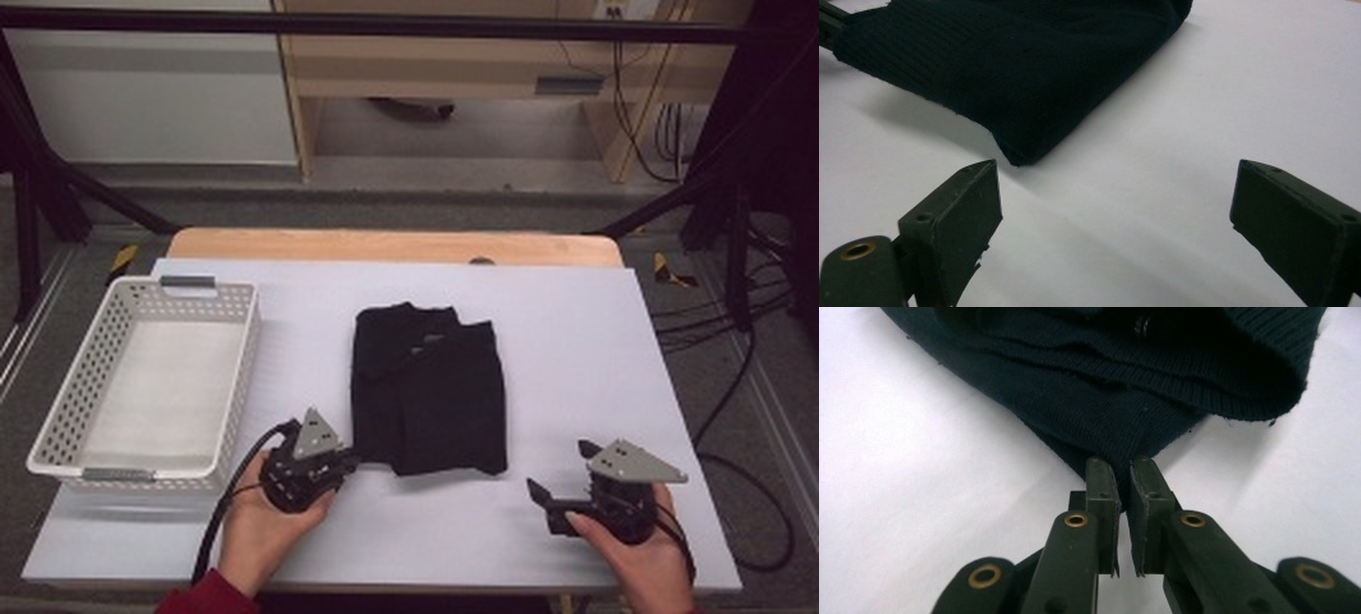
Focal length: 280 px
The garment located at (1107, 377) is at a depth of 4.7 inches.
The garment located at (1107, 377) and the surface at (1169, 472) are 2.0 inches apart.
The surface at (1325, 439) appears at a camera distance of 5.4 inches.
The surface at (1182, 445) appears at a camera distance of 5.3 inches.
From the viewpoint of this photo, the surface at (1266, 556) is 4.3 inches away.
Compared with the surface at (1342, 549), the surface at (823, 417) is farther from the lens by 1.2 inches.
